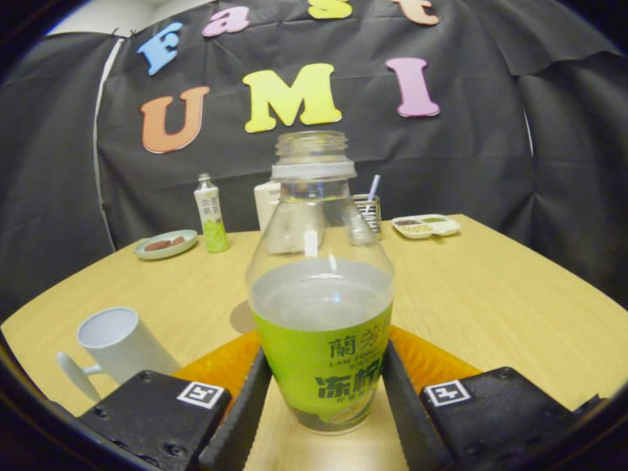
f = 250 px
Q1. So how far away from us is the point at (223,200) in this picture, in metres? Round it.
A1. Roughly 0.82 metres

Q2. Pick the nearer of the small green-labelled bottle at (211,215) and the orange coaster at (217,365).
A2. The orange coaster

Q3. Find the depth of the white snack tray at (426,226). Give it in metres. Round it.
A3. Roughly 0.56 metres

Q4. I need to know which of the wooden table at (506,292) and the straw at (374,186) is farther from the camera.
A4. The straw

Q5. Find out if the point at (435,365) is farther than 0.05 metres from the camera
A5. Yes

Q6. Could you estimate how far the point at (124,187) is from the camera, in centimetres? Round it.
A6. Roughly 81 centimetres

